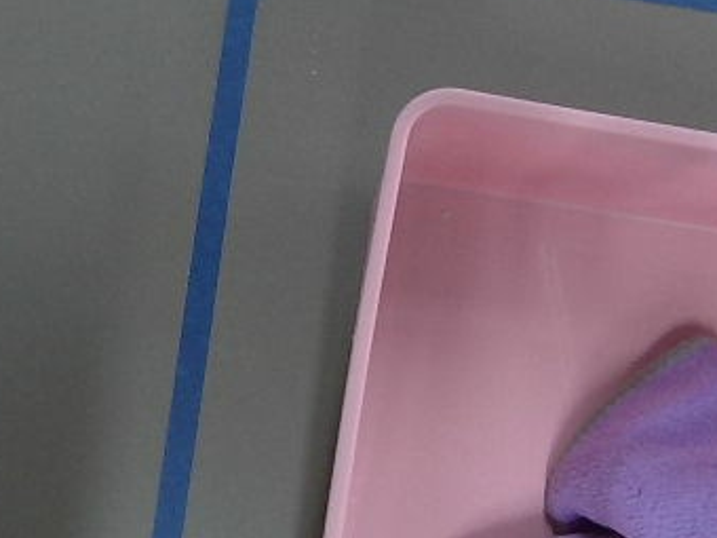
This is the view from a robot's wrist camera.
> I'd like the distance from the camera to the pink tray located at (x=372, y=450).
The pink tray located at (x=372, y=450) sits about 34.0 centimeters away.
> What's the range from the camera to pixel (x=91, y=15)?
Its depth is about 33.4 centimeters.
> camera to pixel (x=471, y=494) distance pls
Estimated at 34.3 centimeters.
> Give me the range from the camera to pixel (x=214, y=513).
It's 33.6 centimeters away.
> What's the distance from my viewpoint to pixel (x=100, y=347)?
Its depth is about 33.3 centimeters.
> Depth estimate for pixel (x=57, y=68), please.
33.3 centimeters from the camera.
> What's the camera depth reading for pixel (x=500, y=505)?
Estimated at 34.4 centimeters.
